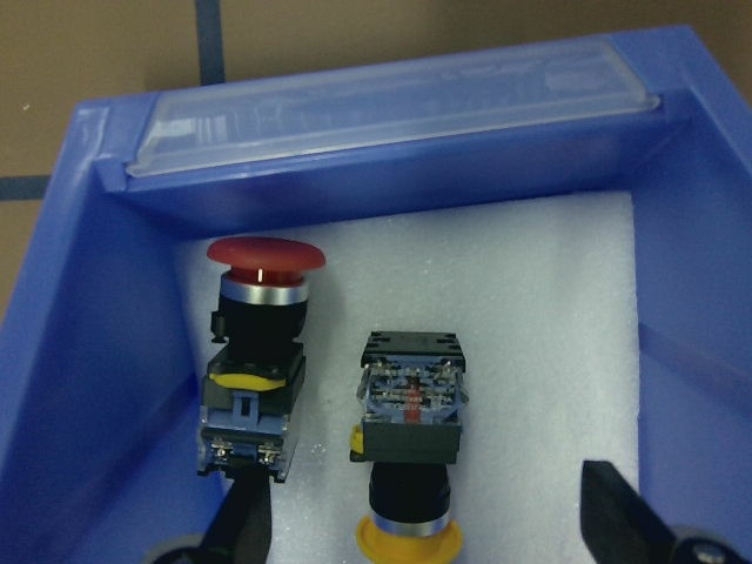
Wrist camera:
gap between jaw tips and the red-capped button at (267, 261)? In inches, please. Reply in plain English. The distance from the fingertips to the red-capped button at (267, 261) is 3.2 in.
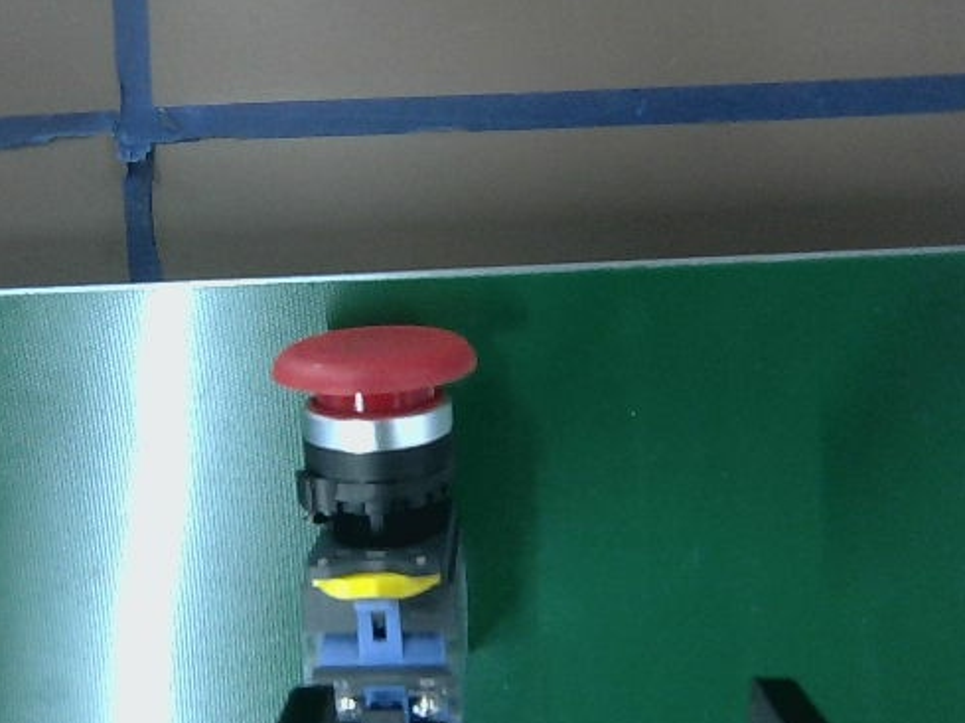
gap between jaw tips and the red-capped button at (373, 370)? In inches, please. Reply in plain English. The distance from the fingertips to the red-capped button at (373, 370) is 2.8 in.
